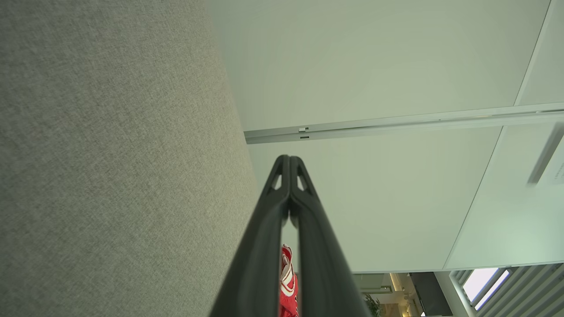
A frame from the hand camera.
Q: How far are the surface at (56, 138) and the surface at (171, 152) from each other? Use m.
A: around 0.098 meters
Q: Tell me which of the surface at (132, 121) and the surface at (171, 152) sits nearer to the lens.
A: the surface at (132, 121)
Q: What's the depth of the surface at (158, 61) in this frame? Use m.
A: around 0.206 meters
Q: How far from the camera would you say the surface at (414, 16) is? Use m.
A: around 0.598 meters
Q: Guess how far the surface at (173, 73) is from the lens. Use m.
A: around 0.227 meters
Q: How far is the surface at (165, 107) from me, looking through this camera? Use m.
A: around 0.211 meters
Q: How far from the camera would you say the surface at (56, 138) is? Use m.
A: around 0.120 meters
